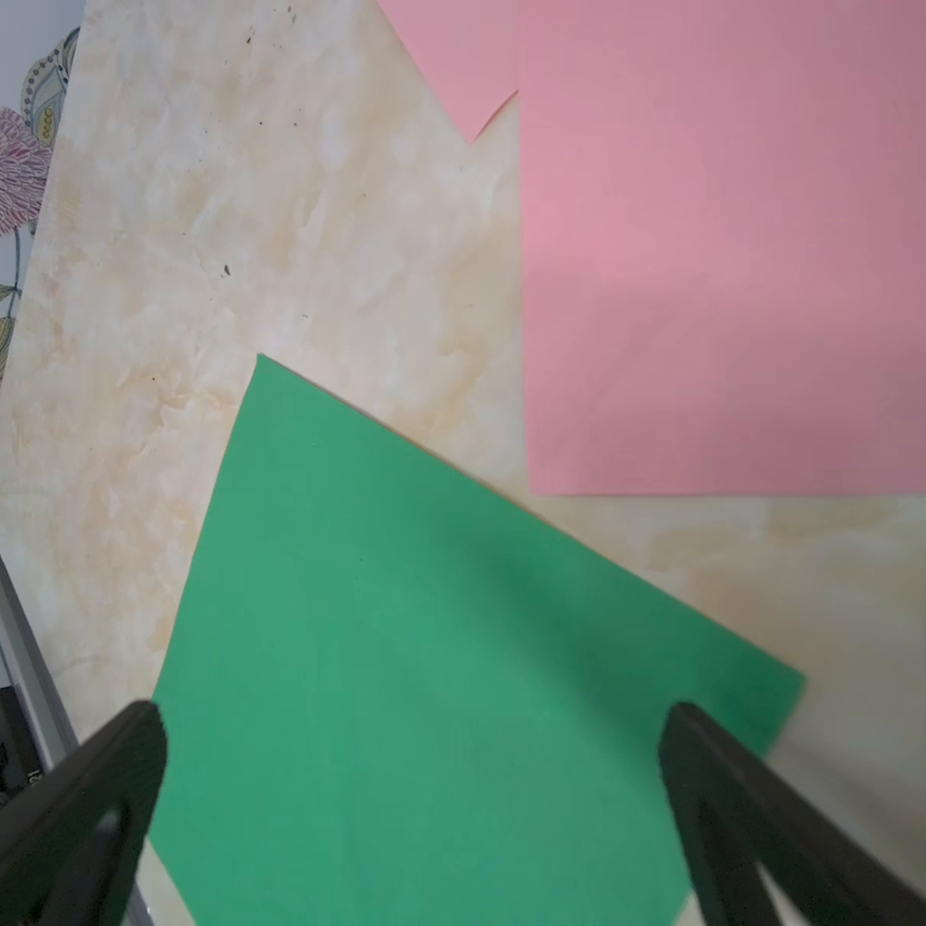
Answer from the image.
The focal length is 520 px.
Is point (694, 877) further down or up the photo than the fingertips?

down

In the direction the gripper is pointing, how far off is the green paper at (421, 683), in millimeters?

36mm

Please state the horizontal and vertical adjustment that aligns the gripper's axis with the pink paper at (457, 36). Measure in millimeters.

right: 12mm, then up: 120mm

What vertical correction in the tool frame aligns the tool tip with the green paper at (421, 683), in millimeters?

down: 28mm

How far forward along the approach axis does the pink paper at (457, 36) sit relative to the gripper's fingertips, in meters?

0.126m

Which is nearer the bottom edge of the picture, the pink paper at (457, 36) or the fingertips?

the fingertips

